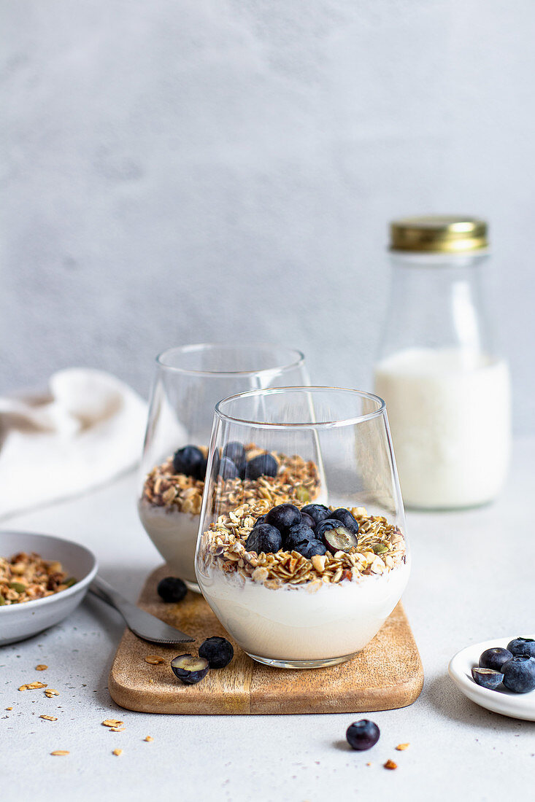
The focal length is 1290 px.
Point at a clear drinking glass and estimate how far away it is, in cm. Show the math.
Position in the image: (333, 545)
Endpoints: (298, 666), (311, 389)
Size in the image = sqrt((311 - 298)^2 + (666 - 389)^2) = 277 px
Physical size: about 11.8 cm
Depth = focal length * physical size / size in the image = 1290 * 11.8 / 277 = 55.0 cm
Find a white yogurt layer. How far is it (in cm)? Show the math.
Position in the image: (303, 612)
Endpoints: (217, 614), (392, 609)
Size in the image = sqrt((392 - 217)^2 + (614 - 609)^2) = 175 px
Physical size: about 7.3 cm
Depth = focal length * physical size / size in the image = 1290 * 7.3 / 175 = 53.8 cm
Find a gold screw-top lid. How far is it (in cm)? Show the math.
Position in the image: (439, 234)
Endpoints: (390, 234), (486, 234)
Size in the image = 486 - 390 = 96 px
Physical size: about 5.7 cm
Depth = focal length * physical size / size in the image = 1290 * 5.7 / 96 = 76.6 cm
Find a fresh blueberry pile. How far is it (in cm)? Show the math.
Position in the image: (303, 530)
Endpoints: (249, 532), (358, 528)
Size in the image = sqrt((358 - 249)^2 + (532 - 528)^2) = 109 px
Physical size: about 4.5 cm
Depth = focal length * physical size / size in the image = 1290 * 4.5 / 109 = 53.3 cm
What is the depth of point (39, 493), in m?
0.823
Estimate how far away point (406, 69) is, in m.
0.920
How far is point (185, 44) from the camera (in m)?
0.929
